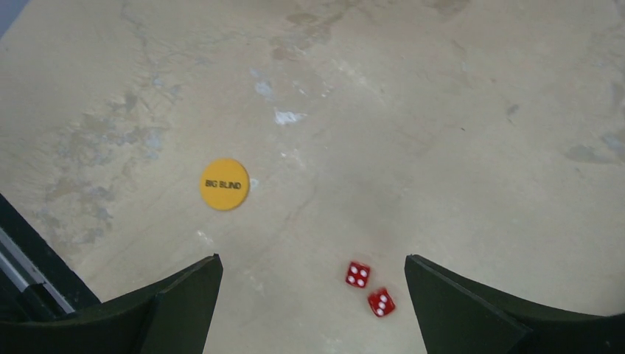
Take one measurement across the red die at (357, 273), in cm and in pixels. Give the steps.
Physical size ≈ 1.9 cm
Edges: (354, 286), (361, 263)
Size in pixels = sqrt((361 - 354)^2 + (286 - 263)^2) = 24 px
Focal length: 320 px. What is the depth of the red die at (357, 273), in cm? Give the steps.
Distance from the camera = focal length * physical size / size in pixels = 320 * 1.9 / 24 = 25.3 cm
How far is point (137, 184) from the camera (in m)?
0.311
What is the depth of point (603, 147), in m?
0.250
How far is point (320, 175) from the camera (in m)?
0.283
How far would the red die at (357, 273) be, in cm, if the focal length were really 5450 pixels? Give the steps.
Distance from the camera = focal length * physical size / size in pixels = 5450 * 1.9 / 24 = 431.5 cm
